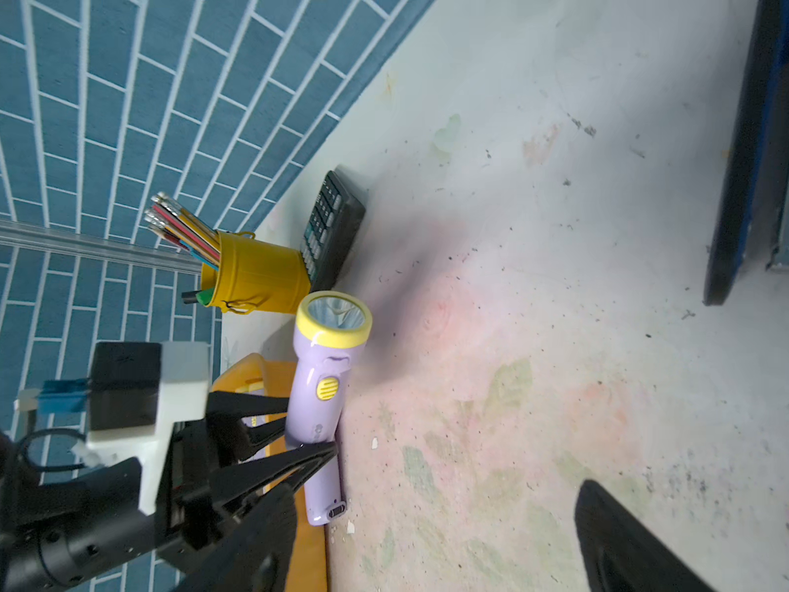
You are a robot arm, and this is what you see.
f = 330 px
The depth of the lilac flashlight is 193 millimeters.
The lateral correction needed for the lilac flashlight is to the left.
